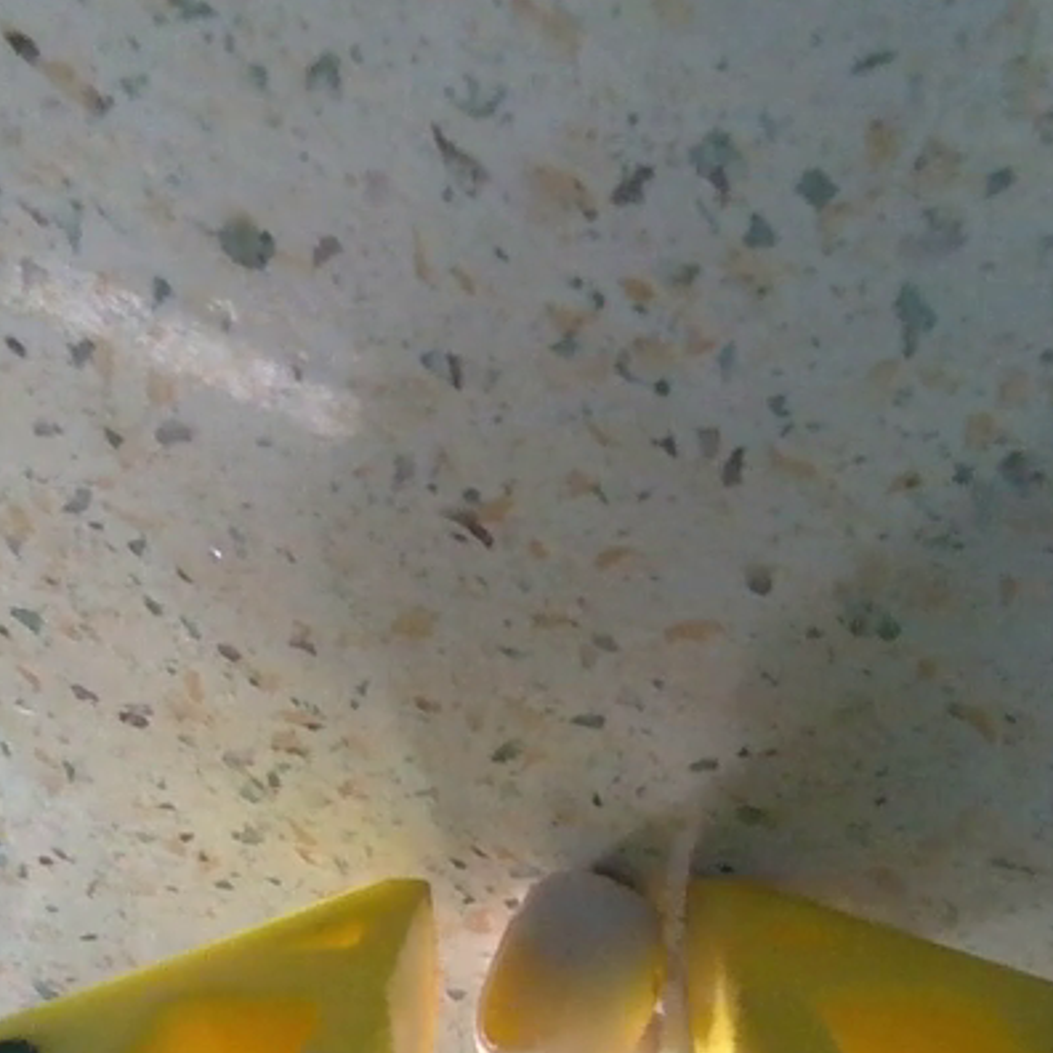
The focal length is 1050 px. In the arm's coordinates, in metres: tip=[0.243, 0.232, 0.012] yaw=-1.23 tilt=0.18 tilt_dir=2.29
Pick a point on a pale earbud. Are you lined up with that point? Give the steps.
Pale earbud: at (567, 987)
Where the gripper would land: (559, 931)
Error right in the image ≈ 0.002 m
Error up in the image ≈ 0.002 m
Image right, in the arm's axes = (cos(yaw), sin(yaw)) = (cos(-1.23), sin(-1.23)) = (0.334, -0.942)
Image up, in the arm's axes = (-sin(yaw), cos(yaw)) = (0.942, 0.334)
Move = error right * image right + error up * image up = 0.002 * (0.334, -0.942) + 0.002 * (0.942, 0.334) = (0.003, -0.001) m
Target = tip + move = (0.243, 0.232) + (0.003, -0.001) = (0.246, 0.231) m
Distance to move = sqrt(0.003^2 + (-0.001)^2) = 0.003 m
Lined up (within 0.02 m)? 0.003 < 0.02, so yes
